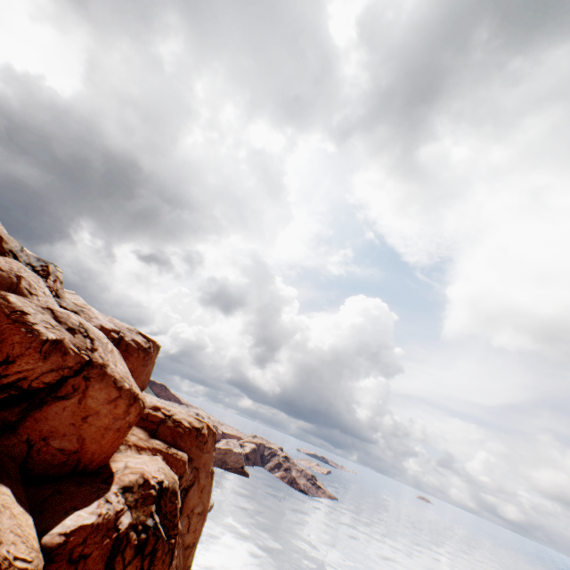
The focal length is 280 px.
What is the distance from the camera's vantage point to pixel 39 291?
28.1 metres

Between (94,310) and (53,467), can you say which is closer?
(53,467)

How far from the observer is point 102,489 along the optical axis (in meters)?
24.5

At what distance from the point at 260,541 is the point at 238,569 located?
51.3 feet

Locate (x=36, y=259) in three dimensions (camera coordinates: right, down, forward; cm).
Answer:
(-2724, -279, 3130)

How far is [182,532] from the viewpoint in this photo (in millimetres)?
36594

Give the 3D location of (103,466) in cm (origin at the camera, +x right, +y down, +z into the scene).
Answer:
(-1808, 1808, 2844)

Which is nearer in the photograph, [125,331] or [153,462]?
[153,462]

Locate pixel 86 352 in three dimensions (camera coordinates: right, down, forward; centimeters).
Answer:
(-1913, 649, 2752)

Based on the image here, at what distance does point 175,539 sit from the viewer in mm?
28219

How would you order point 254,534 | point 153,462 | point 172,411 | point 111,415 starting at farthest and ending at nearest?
1. point 254,534
2. point 172,411
3. point 153,462
4. point 111,415

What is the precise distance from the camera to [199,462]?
4672 cm

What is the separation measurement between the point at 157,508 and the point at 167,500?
64.7 inches

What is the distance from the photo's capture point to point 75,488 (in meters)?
23.8

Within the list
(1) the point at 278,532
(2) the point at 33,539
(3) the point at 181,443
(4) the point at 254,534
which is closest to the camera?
(2) the point at 33,539

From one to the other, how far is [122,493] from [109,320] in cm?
2077

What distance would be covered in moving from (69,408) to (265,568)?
170 ft

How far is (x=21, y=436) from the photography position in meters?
23.4

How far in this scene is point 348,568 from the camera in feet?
217

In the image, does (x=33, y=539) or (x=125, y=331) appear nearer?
(x=33, y=539)

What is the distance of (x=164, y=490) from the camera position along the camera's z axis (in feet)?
92.9

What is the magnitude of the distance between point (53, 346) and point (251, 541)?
62511 mm

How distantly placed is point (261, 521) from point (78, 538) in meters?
69.9
